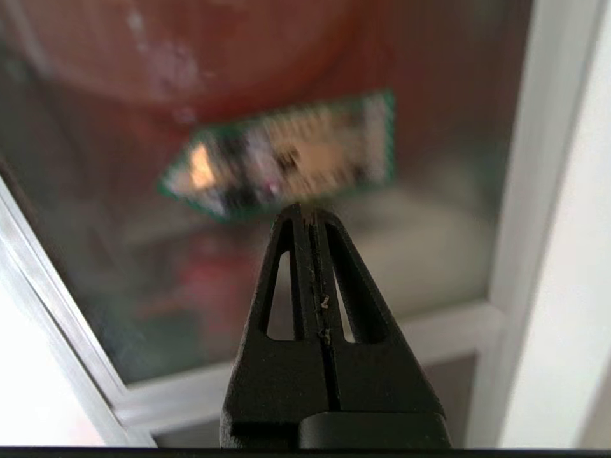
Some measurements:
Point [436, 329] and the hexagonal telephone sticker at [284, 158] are 36 cm apart.
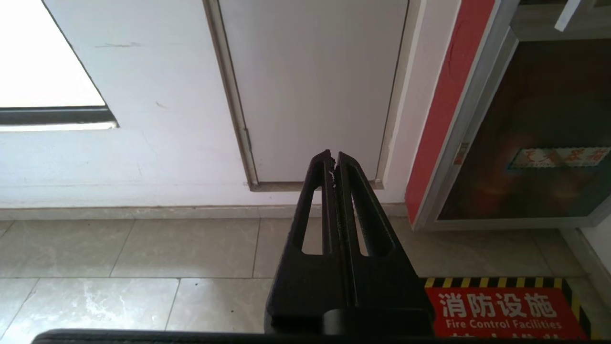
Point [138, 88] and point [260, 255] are 77 cm apart.
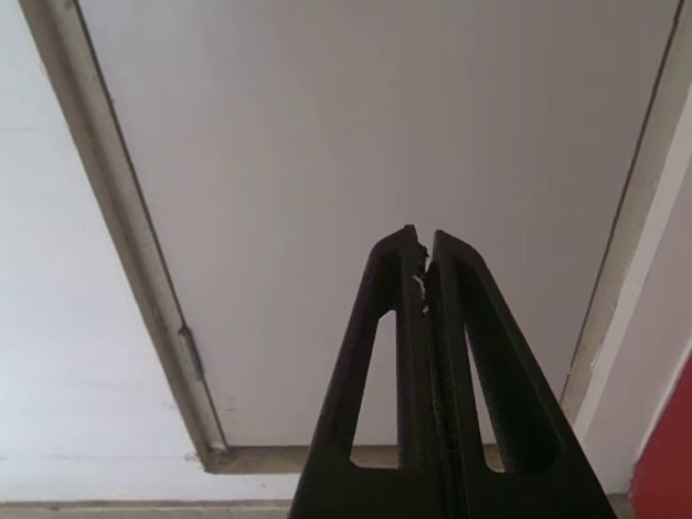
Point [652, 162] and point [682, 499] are 45 cm apart.
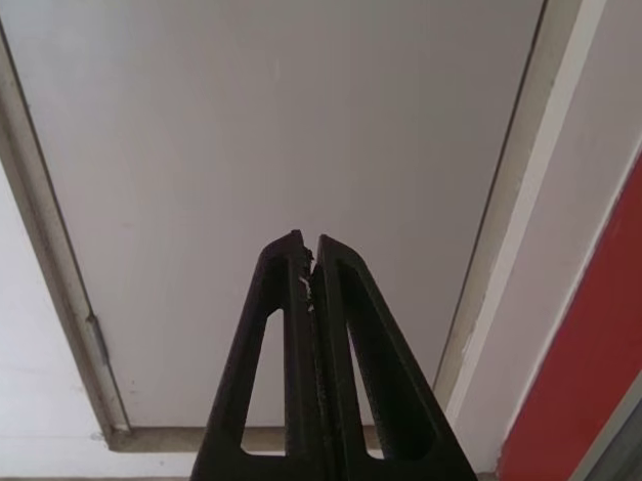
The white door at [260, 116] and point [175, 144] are 10 cm apart.
